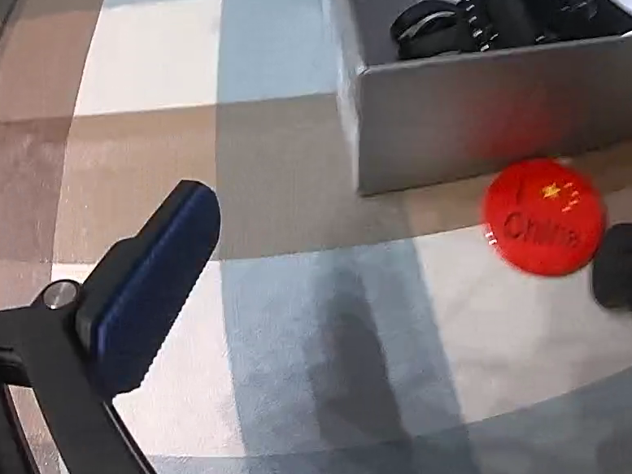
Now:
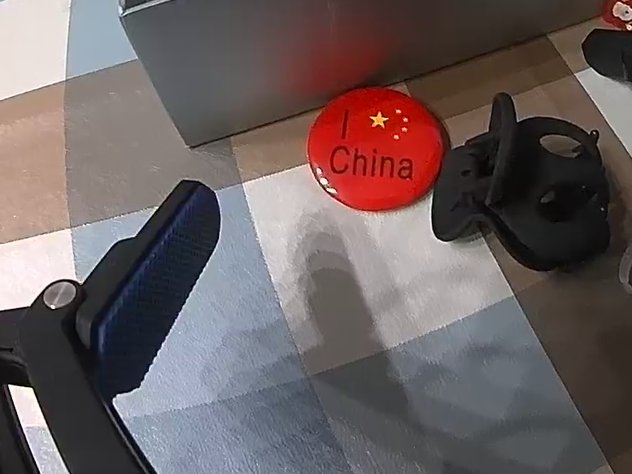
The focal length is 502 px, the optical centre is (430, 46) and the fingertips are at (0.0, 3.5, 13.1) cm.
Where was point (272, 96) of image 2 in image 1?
[457, 159]
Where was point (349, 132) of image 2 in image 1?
[523, 199]
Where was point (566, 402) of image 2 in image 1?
out of view
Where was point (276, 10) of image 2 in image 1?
[499, 89]
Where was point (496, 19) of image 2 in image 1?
out of view
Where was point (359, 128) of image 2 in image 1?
[533, 196]
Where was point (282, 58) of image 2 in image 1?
[479, 127]
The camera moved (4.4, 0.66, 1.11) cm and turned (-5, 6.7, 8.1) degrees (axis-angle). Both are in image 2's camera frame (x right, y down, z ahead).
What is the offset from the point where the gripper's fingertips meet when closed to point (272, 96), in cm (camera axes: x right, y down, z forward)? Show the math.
Same point in image 1: (457, 159)
Lens distortion: small
Corrected for the turn = (457, 159) rotated by (5, -6.7, -8.1) degrees = (411, 113)
Shift in x = 411 - 272 = 139 px
Pixels from centre = 411 - 430 = -19 px
Depth = (focal length * move right - pixels from centre * move ahead) / shift = (502 * 4.4 - (-19) * 1.11) / 139 = (2208.8 - (-21.09)) / 139 = 2229.89 / 139 = 16.0 cm
Right of the camera: about -5.3 cm
Down from the camera: about 1.7 cm
Offset = (right, down, depth) - fingertips = (-5.3, 1.7, 16.0) - (0.0, 3.5, 13.1) = (-5.3, -1.8, 2.9) cm
Is that point where the fingertips would close? no
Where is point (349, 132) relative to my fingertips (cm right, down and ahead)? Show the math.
Same point in image 1: (523, 199)
Lens distortion: small
Corrected for the turn = (523, 199) rotated by (5, -6.7, -8.1) degrees = (479, 140)
Shift in x = 479 - 349 = 130 px
Pixels from centre = 479 - 430 = 49 px
Depth = (focal length * move right - pixels from centre * move ahead) / shift = (502 * 4.4 - 49 * 1.11) / 130 = (2208.8 - 54.39) / 130 = 2154.41 / 130 = 16.6 cm
Right of the camera = (x - centre x) * depth / focal length = (349 - 430) * 16.6 / 502 = -2.7 cm
Down from the camera = (y - centre y) * depth / focal length = (132 - 46) * 16.6 / 502 = 2.8 cm
Offset = (right, down, depth) - fingertips = (-2.7, 2.8, 16.6) - (0.0, 3.5, 13.1) = (-2.7, -0.7, 3.5) cm
Is that point where the fingertips would close? no
